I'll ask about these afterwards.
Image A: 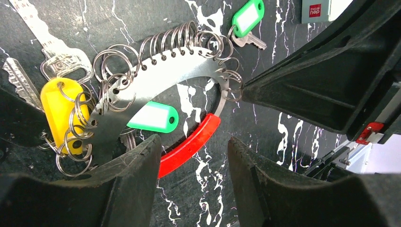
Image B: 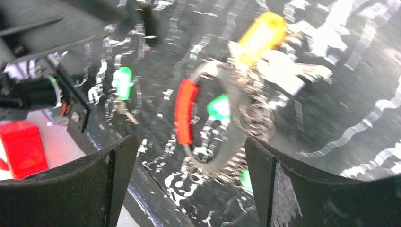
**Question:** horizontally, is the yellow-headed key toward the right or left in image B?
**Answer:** right

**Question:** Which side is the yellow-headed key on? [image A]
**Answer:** left

